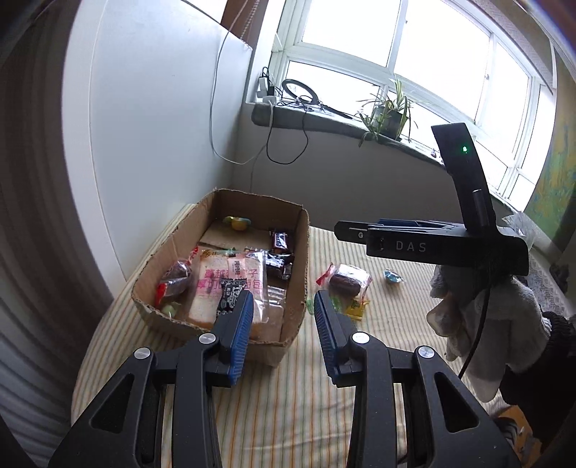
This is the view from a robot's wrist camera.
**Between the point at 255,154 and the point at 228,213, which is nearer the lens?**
The point at 228,213.

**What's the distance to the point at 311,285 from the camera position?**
~0.321 meters.

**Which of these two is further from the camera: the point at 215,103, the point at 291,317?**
The point at 215,103.

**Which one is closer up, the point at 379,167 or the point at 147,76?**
The point at 147,76.

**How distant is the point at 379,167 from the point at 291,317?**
~0.686 meters.

